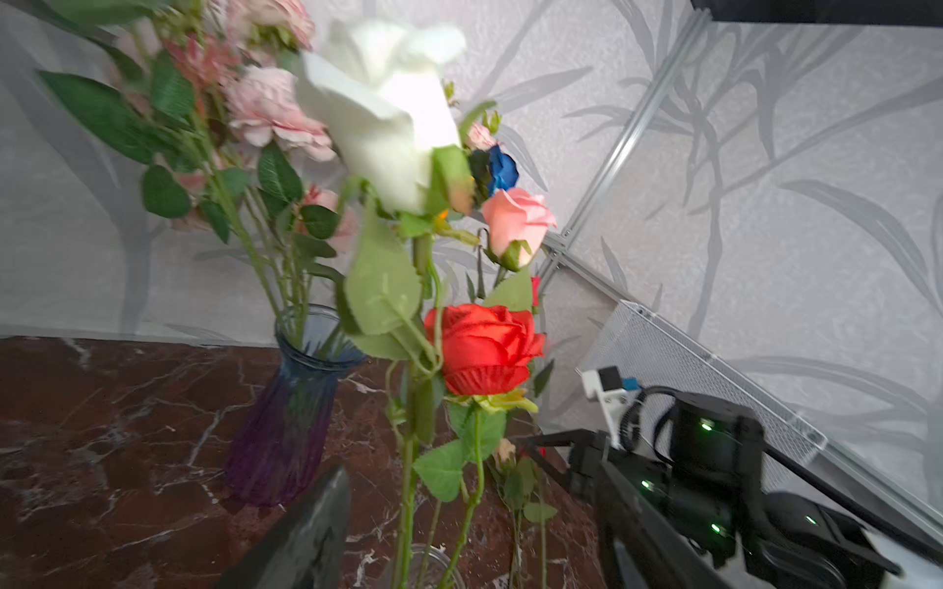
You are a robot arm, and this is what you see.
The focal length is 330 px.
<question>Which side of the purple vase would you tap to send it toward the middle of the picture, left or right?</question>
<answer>left</answer>
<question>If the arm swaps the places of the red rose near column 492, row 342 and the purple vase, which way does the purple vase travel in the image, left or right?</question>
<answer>right</answer>
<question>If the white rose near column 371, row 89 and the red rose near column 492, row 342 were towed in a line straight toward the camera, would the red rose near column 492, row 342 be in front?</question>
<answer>no</answer>
